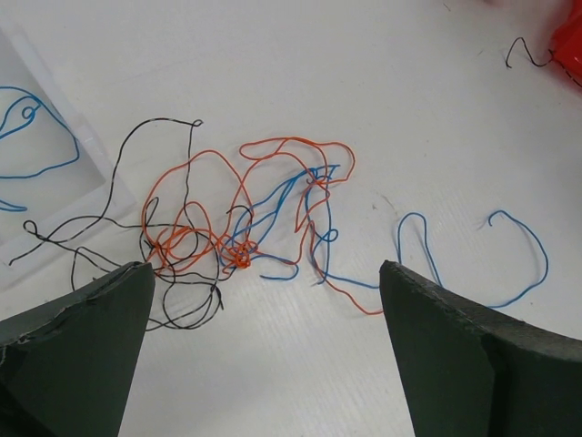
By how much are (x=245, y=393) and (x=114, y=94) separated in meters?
0.30

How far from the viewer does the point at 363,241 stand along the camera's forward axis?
0.38m

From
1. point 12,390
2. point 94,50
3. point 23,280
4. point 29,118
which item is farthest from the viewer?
point 94,50

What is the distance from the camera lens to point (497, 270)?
1.333ft

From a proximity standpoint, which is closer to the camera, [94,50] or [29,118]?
[29,118]

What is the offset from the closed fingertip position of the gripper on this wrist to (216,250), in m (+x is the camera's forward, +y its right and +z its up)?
(0.200, -0.056, -0.009)

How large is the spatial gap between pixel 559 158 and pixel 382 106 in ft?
0.70

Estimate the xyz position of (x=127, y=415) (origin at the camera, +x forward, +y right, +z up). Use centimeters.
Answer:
(30.5, -13.1, -15.7)

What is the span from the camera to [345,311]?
0.36 metres

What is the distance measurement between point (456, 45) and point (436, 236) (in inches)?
9.28

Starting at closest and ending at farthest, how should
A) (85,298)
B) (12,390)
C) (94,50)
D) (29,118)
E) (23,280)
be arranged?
1. (12,390)
2. (85,298)
3. (23,280)
4. (29,118)
5. (94,50)

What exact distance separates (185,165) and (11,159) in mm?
150

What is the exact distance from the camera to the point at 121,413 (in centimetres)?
11.7

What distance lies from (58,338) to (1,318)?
0.963 ft

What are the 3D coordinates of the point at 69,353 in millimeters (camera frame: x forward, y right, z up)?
(85, -50, -30)

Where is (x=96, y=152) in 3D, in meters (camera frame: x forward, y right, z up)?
(0.287, -0.145, 0.049)

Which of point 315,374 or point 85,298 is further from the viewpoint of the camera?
point 315,374

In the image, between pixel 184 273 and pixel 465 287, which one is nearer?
pixel 184 273

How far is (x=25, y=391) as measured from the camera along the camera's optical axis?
7.0 cm

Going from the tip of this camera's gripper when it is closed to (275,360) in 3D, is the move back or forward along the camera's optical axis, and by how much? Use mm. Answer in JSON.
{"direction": "forward", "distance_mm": 191}

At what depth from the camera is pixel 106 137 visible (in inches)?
14.05

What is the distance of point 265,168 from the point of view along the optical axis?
0.38 meters

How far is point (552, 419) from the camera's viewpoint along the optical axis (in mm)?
61

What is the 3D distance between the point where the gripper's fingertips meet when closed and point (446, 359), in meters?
0.07

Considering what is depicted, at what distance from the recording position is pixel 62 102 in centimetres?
28.2

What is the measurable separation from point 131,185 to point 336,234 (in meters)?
0.20

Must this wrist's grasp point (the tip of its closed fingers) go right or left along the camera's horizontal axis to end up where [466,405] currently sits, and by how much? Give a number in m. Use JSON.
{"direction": "right", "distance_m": 0.047}
